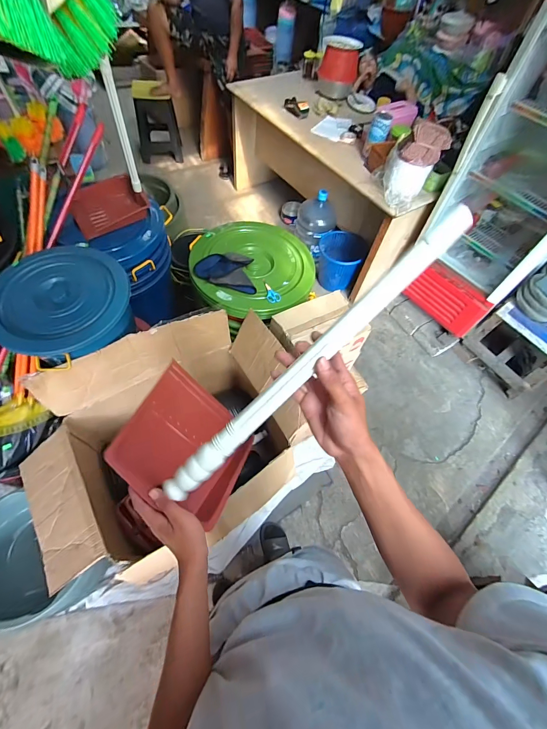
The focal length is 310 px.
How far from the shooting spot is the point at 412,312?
6.183ft

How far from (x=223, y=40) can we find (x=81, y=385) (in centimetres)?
239.1

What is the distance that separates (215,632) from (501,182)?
1.77 meters

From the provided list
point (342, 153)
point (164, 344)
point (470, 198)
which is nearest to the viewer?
point (164, 344)

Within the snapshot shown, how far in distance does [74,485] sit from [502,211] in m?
2.12

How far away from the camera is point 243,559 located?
50.12 inches

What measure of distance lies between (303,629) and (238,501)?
75.4cm

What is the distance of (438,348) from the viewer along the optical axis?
72.60 inches

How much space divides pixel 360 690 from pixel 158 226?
54.23 inches

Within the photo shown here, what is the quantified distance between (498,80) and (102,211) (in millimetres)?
1522

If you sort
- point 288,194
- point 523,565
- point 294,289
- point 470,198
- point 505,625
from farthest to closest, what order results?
point 288,194 > point 470,198 > point 523,565 > point 294,289 > point 505,625

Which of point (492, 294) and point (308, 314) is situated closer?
point (308, 314)

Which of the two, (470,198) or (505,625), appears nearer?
(505,625)

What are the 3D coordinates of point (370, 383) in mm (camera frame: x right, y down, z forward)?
(578, 116, 1851)

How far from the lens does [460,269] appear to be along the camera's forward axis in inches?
63.17

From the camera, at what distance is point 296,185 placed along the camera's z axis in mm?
2270

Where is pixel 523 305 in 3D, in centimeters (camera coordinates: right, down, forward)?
(123.2, -29.1, 152.5)

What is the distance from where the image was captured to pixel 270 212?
95.15 inches

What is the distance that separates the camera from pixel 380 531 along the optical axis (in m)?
0.41

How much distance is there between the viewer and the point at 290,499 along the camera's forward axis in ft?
4.65

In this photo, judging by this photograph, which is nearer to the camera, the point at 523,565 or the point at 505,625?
the point at 505,625

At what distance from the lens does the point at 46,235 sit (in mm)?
1064

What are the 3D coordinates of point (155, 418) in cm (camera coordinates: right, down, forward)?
(-22.6, 10.3, 59.0)
